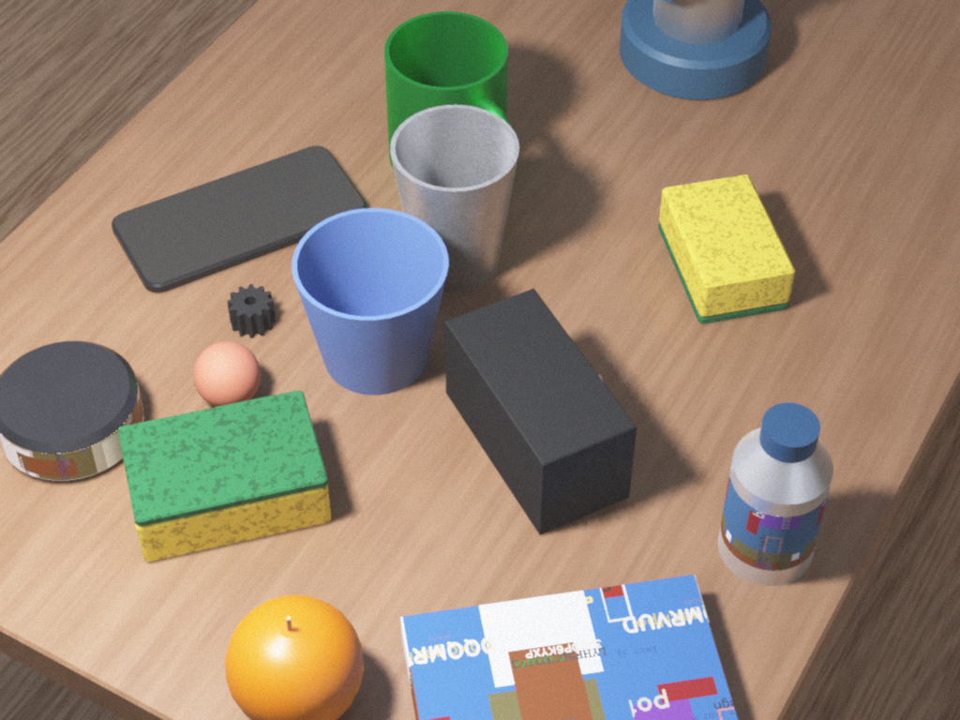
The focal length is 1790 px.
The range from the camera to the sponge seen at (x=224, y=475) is 987 mm.
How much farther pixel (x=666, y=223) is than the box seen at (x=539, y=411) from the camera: 166 mm.
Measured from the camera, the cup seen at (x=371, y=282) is 1099 mm away.
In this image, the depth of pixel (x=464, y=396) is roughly 1047 mm.
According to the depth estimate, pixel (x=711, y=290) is 1094 mm from the camera.
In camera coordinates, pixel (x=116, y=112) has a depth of 2192 mm.
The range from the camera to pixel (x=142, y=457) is 996 mm.
